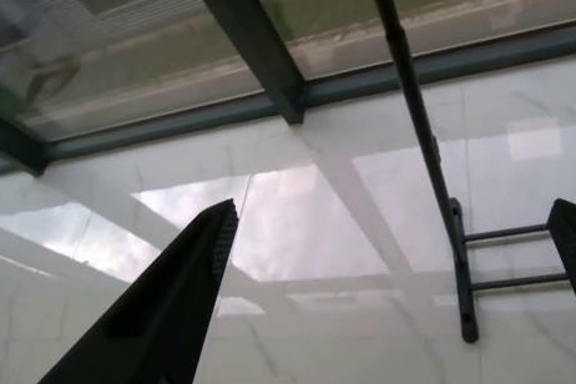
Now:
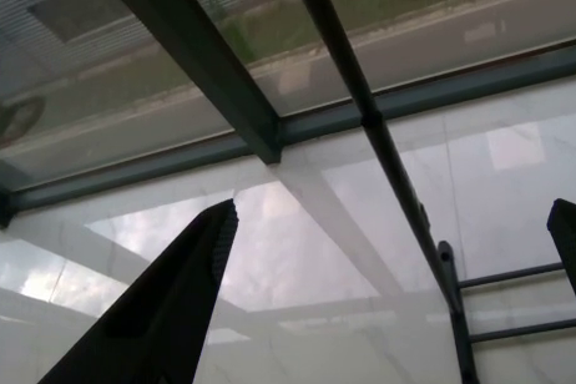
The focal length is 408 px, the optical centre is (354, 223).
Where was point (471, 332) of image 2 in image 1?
[473, 281]
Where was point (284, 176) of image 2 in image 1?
[306, 136]
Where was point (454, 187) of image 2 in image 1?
[467, 151]
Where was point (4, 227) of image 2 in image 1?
[39, 175]
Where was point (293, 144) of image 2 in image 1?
[316, 106]
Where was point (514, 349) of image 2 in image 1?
[514, 299]
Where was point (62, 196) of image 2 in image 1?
[95, 147]
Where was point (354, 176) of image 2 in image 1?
[371, 139]
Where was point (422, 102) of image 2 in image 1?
[442, 71]
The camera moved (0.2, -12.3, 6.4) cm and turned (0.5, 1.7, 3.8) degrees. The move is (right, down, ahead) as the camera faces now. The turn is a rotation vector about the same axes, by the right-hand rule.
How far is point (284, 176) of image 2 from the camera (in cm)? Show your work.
Same point in image 1: (306, 136)
Lens distortion: small
Corrected for the turn = (306, 136) rotated by (-0.5, -1.7, -3.8) degrees = (288, 143)
Shift in y = 143 - 176 = -33 px
Pixels from centre = 143 - 223 = -80 px
Depth = (focal length · move down - pixels from centre · move ahead) / shift = (408 · (-12.3) - (-80) · 6.4) / (-33) = (-5018.4 - (-512)) / (-33) = -4506.4 / (-33) = 136.6 cm
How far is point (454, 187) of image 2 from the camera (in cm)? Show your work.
Same point in image 1: (467, 151)
Lens distortion: small
Corrected for the turn = (467, 151) rotated by (-0.5, -1.7, -3.8) degrees = (449, 148)
Shift in y = 148 - 187 = -39 px
Pixels from centre = 148 - 223 = -75 px
Depth = (focal length · move down - pixels from centre · move ahead) / shift = (408 · (-12.3) - (-75) · 6.4) / (-39) = (-5018.4 - (-480)) / (-39) = -4538.4 / (-39) = 116.4 cm
